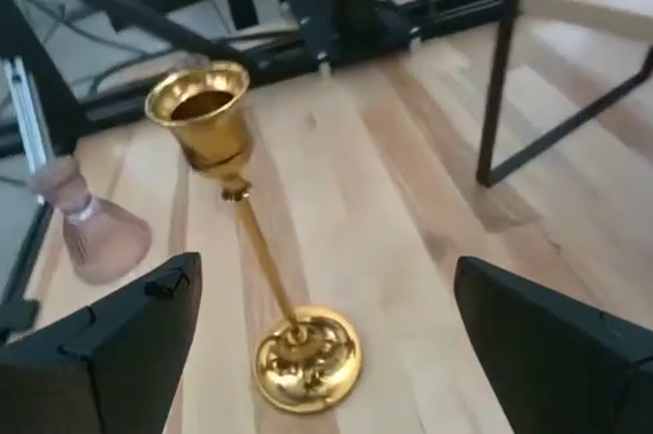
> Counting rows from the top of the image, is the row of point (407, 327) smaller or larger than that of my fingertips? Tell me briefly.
The row number is larger for point (407, 327).
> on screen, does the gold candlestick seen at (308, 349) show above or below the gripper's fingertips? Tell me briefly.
The gold candlestick seen at (308, 349) appears below the gripper's fingertips in the shot.
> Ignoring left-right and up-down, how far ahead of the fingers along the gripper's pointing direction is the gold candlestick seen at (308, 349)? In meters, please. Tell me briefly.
0.121 metres along the approach axis.
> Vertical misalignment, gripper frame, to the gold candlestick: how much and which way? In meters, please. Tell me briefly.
0.125 metres down.
